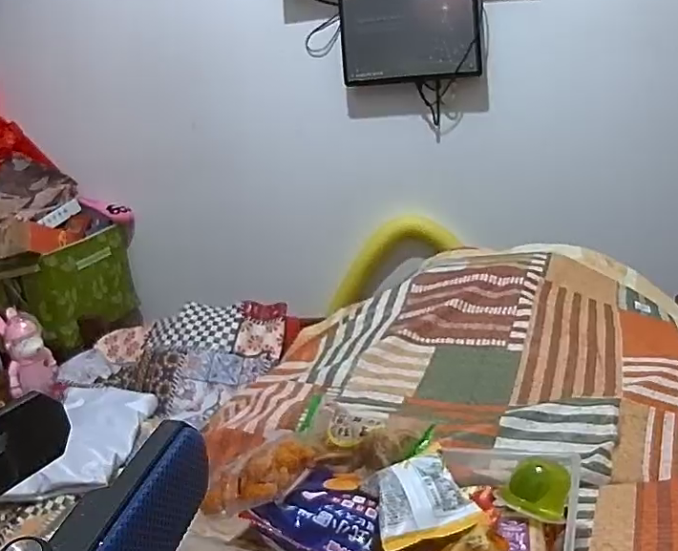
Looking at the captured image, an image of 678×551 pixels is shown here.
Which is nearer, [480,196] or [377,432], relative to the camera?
[377,432]

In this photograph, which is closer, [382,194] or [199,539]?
[199,539]

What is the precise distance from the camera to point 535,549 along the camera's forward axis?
12.91 inches

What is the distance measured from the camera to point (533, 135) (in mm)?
1590

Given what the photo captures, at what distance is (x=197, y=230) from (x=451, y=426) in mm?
1520

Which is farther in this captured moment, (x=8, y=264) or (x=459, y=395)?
(x=8, y=264)

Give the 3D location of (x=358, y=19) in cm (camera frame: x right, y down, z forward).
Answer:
(3.5, -71.2, 154.6)

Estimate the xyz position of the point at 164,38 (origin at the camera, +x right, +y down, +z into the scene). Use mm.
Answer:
(-598, -763, 1781)

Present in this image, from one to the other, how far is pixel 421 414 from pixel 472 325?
0.639 feet

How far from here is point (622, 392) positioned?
57.0 centimetres

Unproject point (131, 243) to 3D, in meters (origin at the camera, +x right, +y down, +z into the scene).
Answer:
(-0.748, -0.112, 2.025)

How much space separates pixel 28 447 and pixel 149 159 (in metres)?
1.927

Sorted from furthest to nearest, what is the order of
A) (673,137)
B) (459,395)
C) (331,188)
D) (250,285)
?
1. (250,285)
2. (331,188)
3. (673,137)
4. (459,395)

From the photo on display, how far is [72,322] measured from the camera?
1637 millimetres

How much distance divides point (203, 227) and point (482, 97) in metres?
0.983

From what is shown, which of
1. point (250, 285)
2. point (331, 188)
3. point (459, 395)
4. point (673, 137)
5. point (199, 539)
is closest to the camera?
point (199, 539)

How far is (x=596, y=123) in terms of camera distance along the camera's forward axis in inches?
60.27

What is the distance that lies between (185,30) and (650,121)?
146.6cm

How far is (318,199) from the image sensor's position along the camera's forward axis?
1809 mm

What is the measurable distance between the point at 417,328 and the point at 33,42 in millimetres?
1963

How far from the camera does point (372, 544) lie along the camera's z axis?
34.0 cm

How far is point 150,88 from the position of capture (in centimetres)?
184.3

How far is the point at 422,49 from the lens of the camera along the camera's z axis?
1527mm
